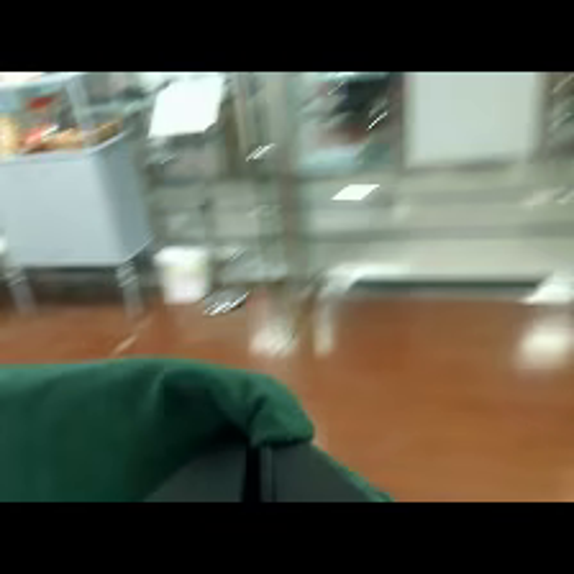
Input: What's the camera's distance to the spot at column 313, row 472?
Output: Somewhere near 14.6 centimetres.
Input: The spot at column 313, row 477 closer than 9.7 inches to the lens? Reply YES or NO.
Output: YES.
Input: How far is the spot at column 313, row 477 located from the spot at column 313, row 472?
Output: About 0.4 centimetres, straight-line.
